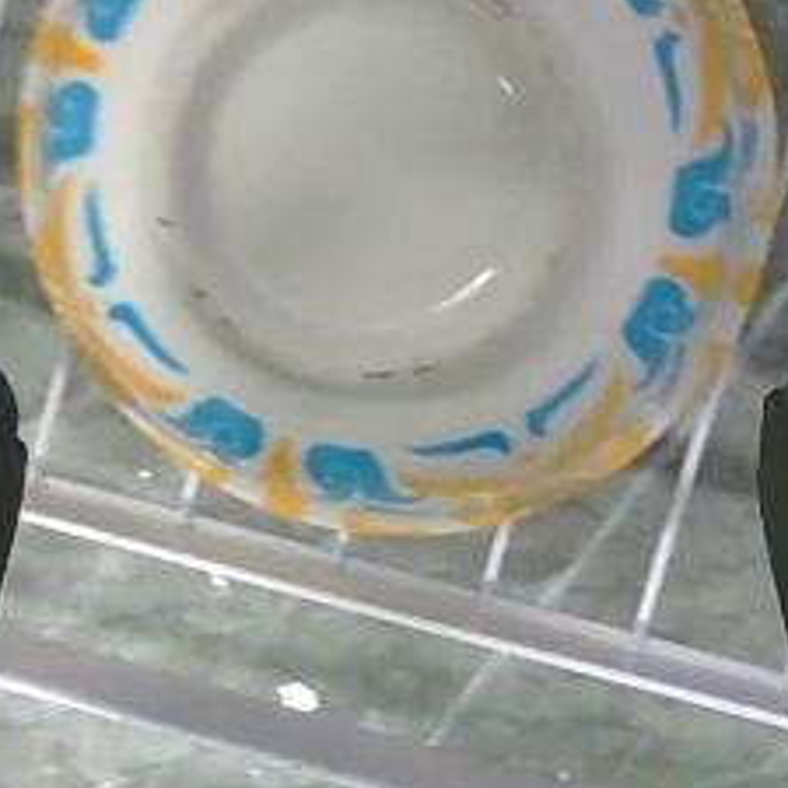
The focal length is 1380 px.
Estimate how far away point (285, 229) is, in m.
0.17
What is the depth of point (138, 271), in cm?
17.9
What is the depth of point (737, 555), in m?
0.27
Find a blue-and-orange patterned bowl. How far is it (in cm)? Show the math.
Position in the image: (401, 131)
Edge pixels: (24, 205), (771, 112)
Size in pixels = sqrt((771 - 24)^2 + (205 - 112)^2) = 753 px
True size ≈ 10.4 cm
Distance = focal length * true size / size in pixels = 1380 * 10.4 / 753 = 19.1 cm
